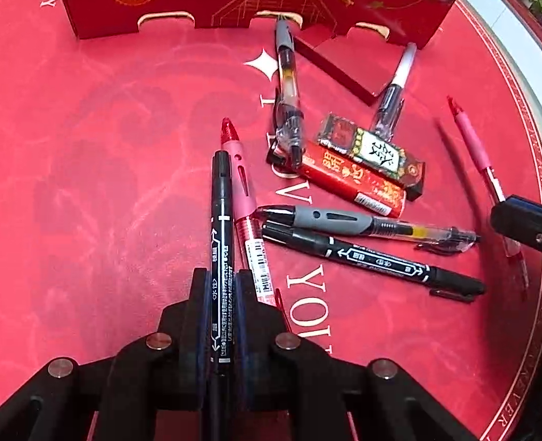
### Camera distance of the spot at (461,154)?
7.7 inches

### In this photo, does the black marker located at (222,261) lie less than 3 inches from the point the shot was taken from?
no

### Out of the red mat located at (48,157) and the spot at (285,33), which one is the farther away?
the spot at (285,33)

